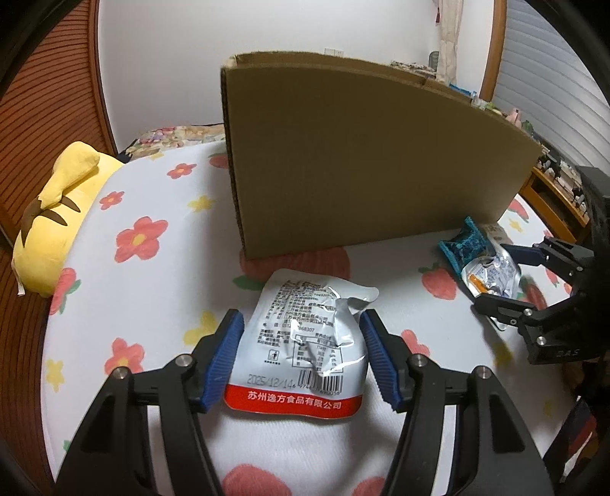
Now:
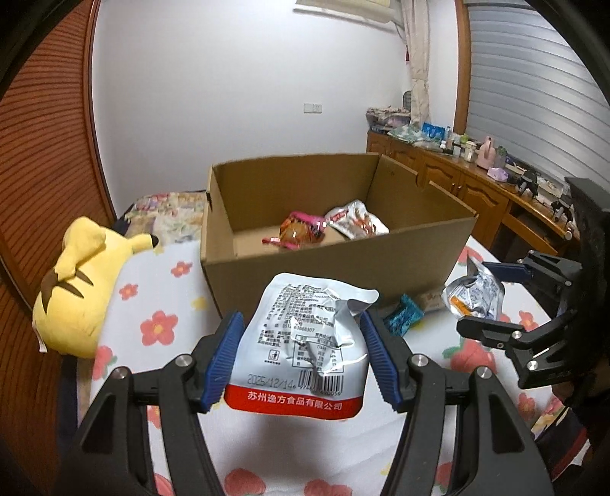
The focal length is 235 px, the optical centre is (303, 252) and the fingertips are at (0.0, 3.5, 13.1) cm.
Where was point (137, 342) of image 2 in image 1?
[110, 259]
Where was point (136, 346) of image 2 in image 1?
[107, 265]
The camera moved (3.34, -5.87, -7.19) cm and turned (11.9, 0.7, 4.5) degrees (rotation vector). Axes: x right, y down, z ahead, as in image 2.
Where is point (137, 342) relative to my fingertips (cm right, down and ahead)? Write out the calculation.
In image 1: (110, 259)
Lens distortion: too large to triangulate
Estimated depth: about 21.1 cm
Right of the camera: about -19.7 cm
Down from the camera: about 10.7 cm
Offset = (right, down, depth) - fingertips = (-19.7, 10.7, 21.1) - (0.0, 3.5, 13.1) = (-19.7, 7.2, 8.0) cm
Between the fingers? no
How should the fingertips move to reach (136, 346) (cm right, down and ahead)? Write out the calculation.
In image 1: (107, 265)
Lens distortion: too large to triangulate
Estimated depth: about 20.7 cm
Right of the camera: about -19.8 cm
Down from the camera: about 11.1 cm
Offset = (right, down, depth) - fingertips = (-19.8, 11.1, 20.7) - (0.0, 3.5, 13.1) = (-19.8, 7.6, 7.6) cm
Between the fingers? no
